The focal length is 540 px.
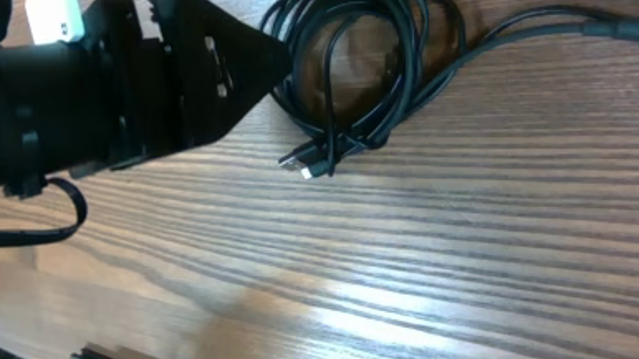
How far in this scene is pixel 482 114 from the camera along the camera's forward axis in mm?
286

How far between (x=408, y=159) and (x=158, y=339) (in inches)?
11.92

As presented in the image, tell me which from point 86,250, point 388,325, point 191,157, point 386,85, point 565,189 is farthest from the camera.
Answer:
point 86,250

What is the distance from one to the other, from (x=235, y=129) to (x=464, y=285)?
17.7 centimetres

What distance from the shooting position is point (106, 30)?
20.0 cm

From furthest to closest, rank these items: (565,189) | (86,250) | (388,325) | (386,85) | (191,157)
(86,250) → (191,157) → (388,325) → (386,85) → (565,189)

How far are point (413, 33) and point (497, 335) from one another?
168 millimetres

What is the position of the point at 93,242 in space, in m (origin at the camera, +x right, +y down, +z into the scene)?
(-0.221, 0.061, 0.498)

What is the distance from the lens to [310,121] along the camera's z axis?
31.5 centimetres

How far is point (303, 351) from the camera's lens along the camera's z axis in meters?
0.383

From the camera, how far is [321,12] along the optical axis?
30.9cm

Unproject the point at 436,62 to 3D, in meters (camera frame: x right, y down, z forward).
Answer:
(0.058, -0.060, 0.292)

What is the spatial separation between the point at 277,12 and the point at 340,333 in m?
0.211

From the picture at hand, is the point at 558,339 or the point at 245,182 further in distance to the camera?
the point at 245,182

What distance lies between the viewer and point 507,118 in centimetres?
28.0

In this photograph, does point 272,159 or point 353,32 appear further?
point 272,159

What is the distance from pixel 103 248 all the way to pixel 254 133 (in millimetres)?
227

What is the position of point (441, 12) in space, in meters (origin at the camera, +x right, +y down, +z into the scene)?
(0.059, -0.083, 0.286)

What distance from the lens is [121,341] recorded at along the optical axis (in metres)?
0.510

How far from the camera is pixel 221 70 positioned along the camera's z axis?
0.763 ft

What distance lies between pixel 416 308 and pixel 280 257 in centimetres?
9.9

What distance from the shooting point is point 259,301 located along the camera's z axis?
0.395 m

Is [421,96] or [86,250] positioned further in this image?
[86,250]
